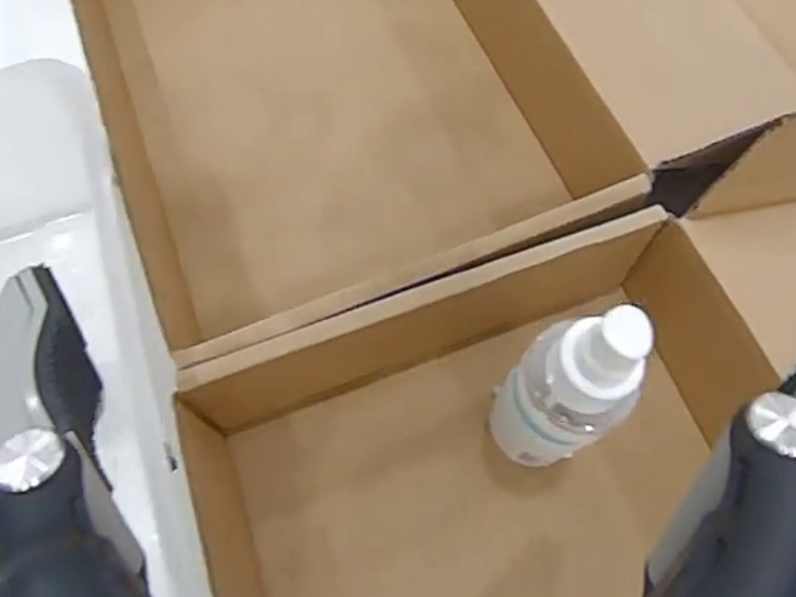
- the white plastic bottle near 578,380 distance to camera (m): 0.206
